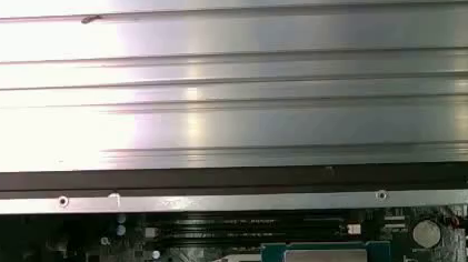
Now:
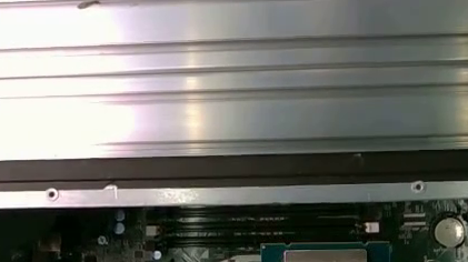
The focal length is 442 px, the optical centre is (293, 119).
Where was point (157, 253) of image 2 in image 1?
[156, 253]
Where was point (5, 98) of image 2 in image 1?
[13, 107]
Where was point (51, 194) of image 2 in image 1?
[62, 201]
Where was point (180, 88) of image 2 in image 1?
[180, 98]
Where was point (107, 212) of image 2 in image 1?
[109, 216]
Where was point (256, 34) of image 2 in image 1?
[248, 48]
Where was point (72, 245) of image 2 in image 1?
[78, 246]
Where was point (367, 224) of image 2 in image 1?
[349, 226]
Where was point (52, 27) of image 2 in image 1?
[58, 40]
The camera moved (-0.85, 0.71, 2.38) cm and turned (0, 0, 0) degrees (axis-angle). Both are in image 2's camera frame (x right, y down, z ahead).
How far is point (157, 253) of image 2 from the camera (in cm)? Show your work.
In image 1: (156, 253)
Lens distortion: small
Without the rotation = (156, 253) rotated by (0, 0, 0) degrees = (156, 253)
Disparity in x = 156 - 157 = -1 px, too small to triangulate
Estimated depth ≈ 30.2 cm
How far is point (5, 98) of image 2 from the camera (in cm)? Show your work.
In image 1: (13, 107)
Lens distortion: small
Without the rotation = (13, 107) rotated by (0, 0, 0) degrees = (13, 107)
Disparity in y = 107 - 98 = 9 px, too small to triangulate
Estimated depth ≈ 35.6 cm
